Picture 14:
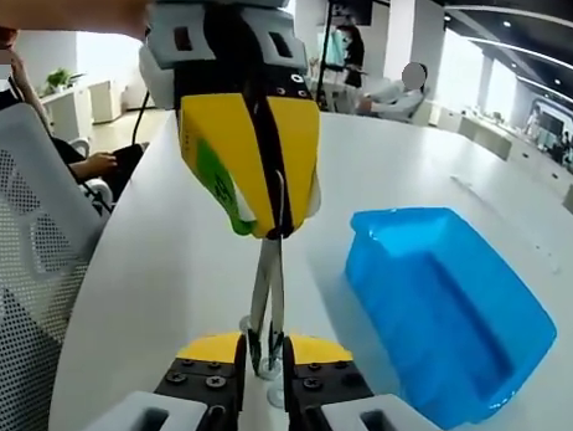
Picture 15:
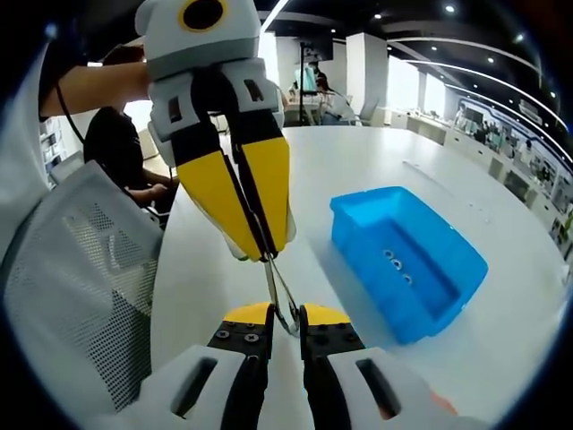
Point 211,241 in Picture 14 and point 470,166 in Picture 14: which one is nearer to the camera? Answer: point 211,241 in Picture 14
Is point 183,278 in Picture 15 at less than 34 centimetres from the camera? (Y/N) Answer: Y
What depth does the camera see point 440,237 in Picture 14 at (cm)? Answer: 22.9
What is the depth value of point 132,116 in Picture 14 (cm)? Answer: 347.0
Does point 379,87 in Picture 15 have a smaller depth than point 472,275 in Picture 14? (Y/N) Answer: N
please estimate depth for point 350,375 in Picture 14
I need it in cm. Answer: 7.2
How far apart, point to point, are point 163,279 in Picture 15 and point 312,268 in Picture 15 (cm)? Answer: 17.3
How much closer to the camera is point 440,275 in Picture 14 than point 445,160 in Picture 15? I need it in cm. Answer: 30.5
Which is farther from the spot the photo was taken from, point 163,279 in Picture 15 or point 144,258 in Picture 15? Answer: point 144,258 in Picture 15
